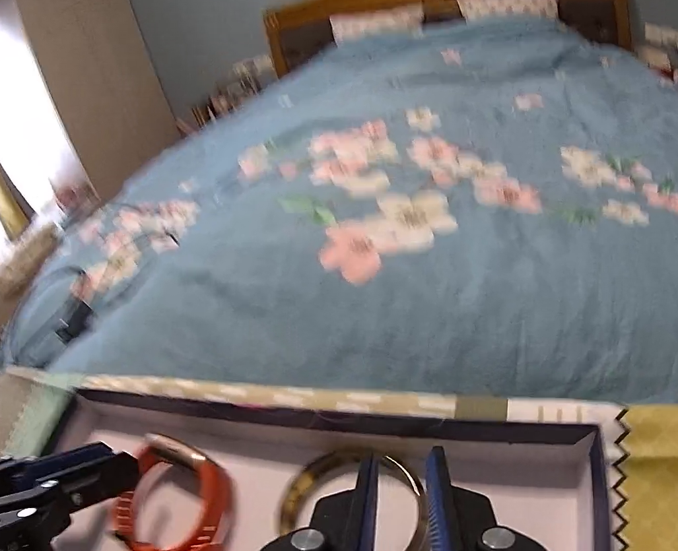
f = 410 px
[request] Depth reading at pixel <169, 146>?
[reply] 2607 millimetres, roughly.
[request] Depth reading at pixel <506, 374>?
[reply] 283 millimetres, roughly.
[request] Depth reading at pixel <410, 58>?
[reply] 1299 millimetres, roughly.
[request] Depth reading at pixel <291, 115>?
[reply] 887 millimetres, roughly.
